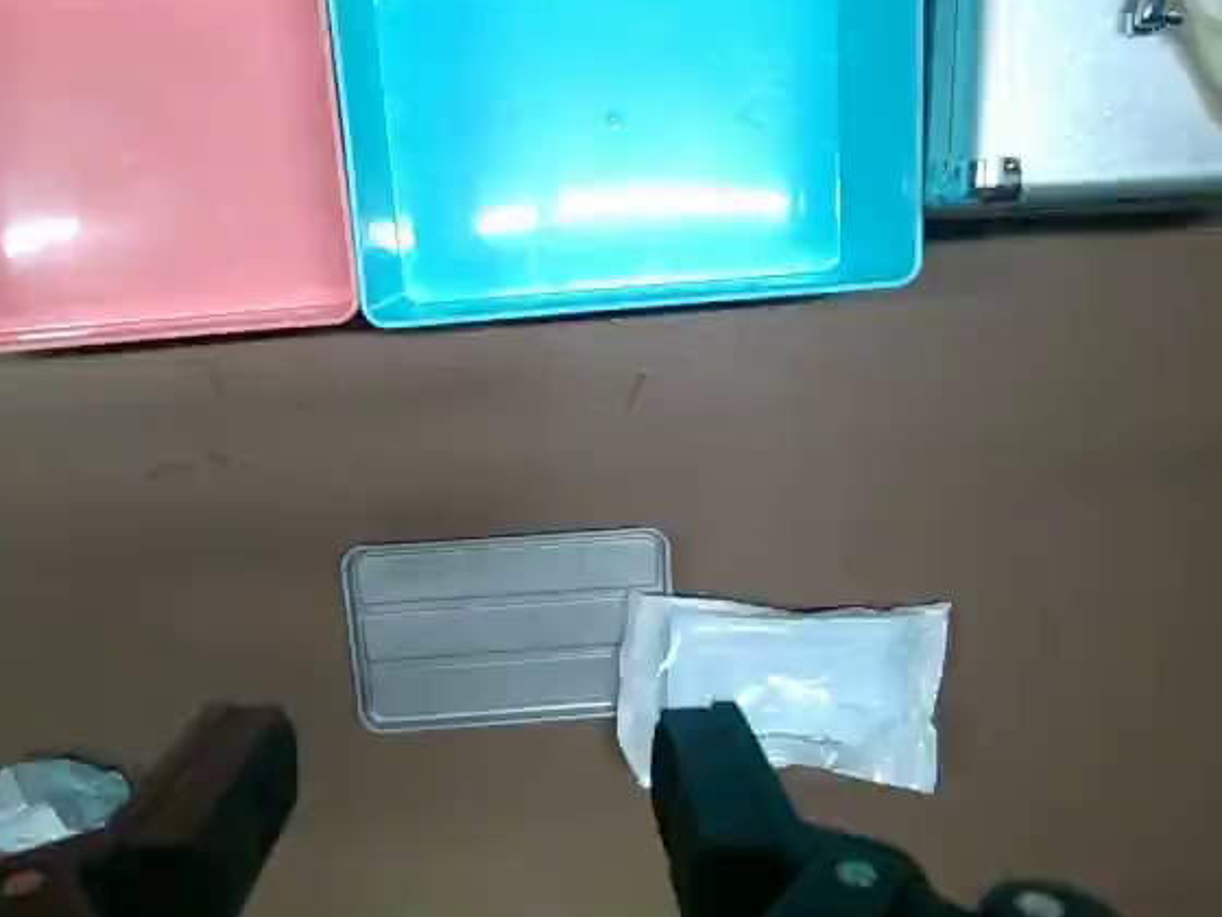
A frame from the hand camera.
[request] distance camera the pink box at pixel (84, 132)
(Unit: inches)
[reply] approx. 21.9 inches
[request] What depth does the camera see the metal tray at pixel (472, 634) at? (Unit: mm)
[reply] approx. 626 millimetres
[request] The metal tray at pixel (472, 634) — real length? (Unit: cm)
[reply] approx. 20.4 centimetres
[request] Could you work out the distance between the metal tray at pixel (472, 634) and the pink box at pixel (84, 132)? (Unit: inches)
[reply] approx. 17.2 inches
